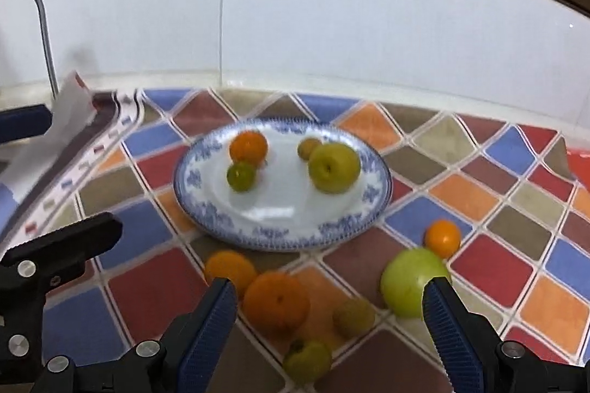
Question: Does the orange fruit at column 275, row 298 fit in 20 mm of space side to side?
Answer: no

Question: I want to know how far the orange fruit at column 275, row 298 is from the camera.
Answer: around 192 mm

